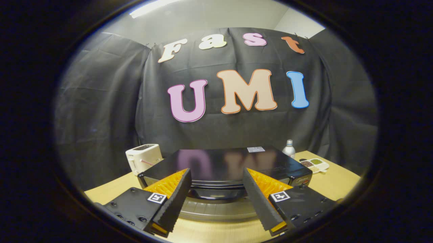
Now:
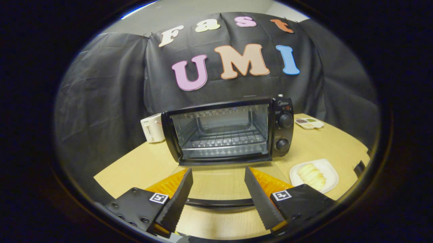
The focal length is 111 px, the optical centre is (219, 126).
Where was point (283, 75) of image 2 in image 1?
[291, 109]
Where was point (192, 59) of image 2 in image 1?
[191, 84]
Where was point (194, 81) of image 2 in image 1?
[190, 111]
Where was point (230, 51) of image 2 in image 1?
[235, 78]
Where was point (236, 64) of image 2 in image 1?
[241, 95]
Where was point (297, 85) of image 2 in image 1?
[305, 120]
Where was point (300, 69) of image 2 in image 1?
[310, 100]
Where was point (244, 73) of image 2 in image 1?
[248, 108]
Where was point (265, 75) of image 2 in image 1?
[271, 110]
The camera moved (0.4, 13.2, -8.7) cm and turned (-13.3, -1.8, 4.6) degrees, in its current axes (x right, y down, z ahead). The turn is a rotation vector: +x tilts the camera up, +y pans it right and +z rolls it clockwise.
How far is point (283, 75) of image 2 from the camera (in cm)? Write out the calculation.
In image 1: (291, 109)
Lens distortion: too large to triangulate
Depth by eye ≈ 62.6 cm
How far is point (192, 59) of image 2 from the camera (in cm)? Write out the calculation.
In image 1: (191, 84)
Lens distortion: too large to triangulate
Depth by eye ≈ 68.1 cm
